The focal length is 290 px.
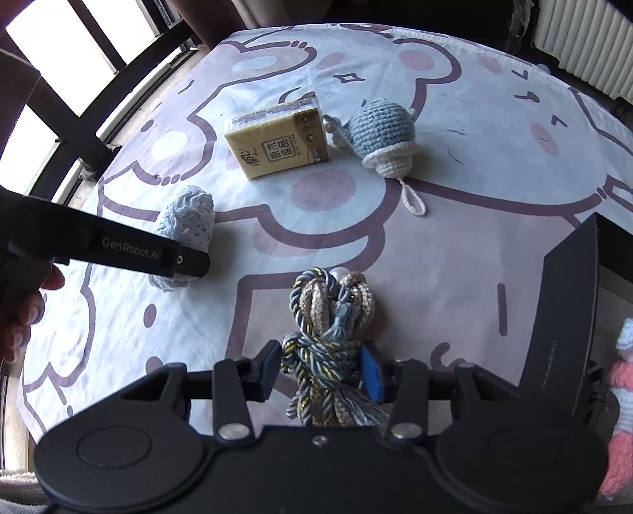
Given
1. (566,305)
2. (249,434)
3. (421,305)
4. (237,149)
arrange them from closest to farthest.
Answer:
(249,434)
(566,305)
(421,305)
(237,149)

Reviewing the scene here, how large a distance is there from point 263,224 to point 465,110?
0.745 ft

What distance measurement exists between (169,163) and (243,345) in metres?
0.221

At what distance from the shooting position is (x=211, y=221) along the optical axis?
0.211m

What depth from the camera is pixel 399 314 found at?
0.184 metres

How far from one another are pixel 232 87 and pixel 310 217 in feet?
0.797

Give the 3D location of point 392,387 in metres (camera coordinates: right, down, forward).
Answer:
(0.024, 0.038, 0.093)

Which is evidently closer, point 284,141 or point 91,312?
point 284,141

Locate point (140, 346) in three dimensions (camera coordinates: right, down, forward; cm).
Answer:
(-15.2, 6.0, 20.8)

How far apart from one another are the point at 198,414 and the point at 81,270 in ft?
0.760

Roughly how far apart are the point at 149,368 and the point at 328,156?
0.756 feet

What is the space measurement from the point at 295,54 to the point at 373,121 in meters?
0.243

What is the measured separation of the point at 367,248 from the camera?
0.203 meters

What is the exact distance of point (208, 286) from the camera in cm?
21.4

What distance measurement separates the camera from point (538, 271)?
6.90 inches

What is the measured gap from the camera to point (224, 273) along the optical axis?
0.705 ft

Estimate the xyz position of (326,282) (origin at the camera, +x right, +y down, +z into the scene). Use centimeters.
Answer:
(0.2, 0.4, 14.9)

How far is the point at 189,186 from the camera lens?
20.4cm

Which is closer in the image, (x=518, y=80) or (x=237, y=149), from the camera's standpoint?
(x=237, y=149)

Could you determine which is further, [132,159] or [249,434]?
[132,159]

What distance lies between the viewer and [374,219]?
210 mm

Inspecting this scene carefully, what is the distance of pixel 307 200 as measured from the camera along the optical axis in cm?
22.4

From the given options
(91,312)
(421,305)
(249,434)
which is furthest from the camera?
(91,312)
